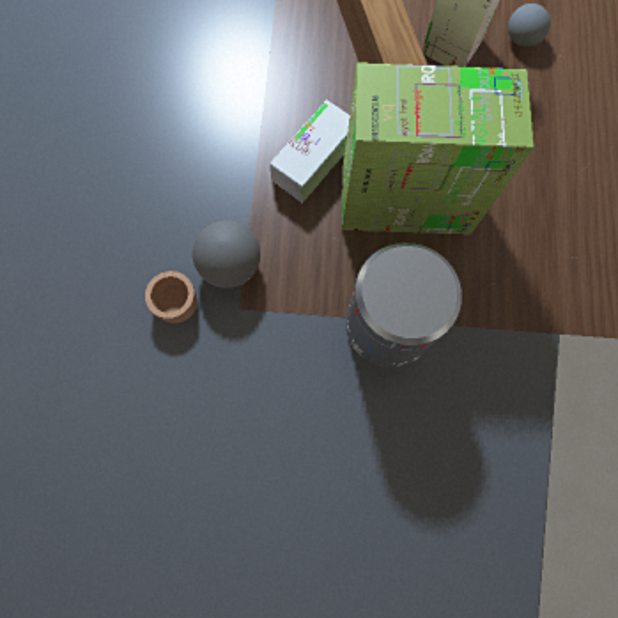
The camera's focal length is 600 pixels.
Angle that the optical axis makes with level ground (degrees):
76°
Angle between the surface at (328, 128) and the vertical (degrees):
90°
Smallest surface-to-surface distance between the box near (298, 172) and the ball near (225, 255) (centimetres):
5.7 centimeters
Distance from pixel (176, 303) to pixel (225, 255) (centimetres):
7.5 centimeters
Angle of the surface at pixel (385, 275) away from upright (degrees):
90°
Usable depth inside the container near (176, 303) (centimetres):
2.3 centimeters
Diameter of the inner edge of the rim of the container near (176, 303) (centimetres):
3.1 centimeters
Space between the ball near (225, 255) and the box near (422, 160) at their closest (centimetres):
7.6 centimeters
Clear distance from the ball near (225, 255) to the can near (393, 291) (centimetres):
8.3 centimeters
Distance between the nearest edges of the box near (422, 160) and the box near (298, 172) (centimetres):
0.8 centimeters
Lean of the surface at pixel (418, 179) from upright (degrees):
0°
